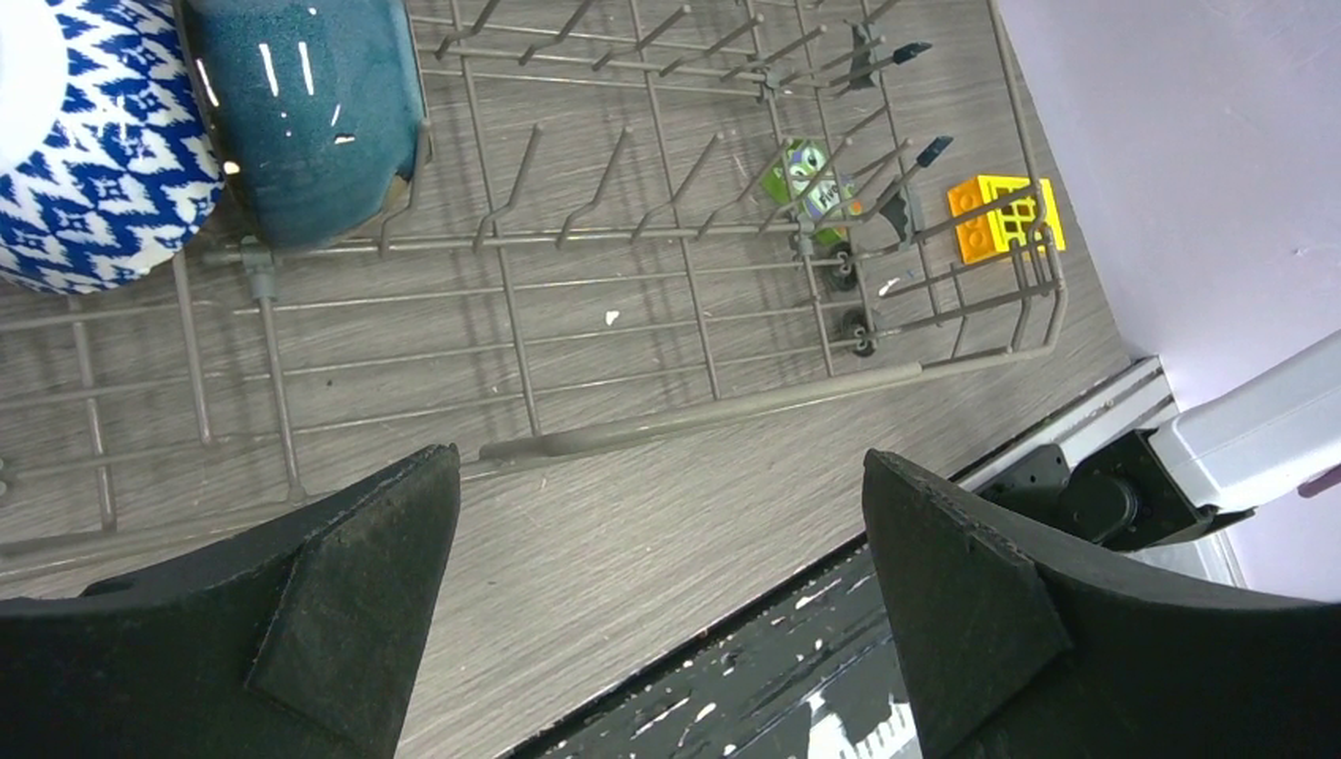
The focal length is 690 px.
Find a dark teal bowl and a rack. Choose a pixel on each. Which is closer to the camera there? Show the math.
Dark teal bowl: at (309, 94), depth ~ 22.2 cm
Rack: at (533, 233), depth ~ 38.9 cm
Compare the depths: 22.2 < 38.9
Answer: dark teal bowl
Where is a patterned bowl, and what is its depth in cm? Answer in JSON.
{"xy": [109, 166], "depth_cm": 21.0}
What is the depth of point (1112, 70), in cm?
62.0
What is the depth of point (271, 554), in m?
0.086
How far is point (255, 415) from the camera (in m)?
0.311
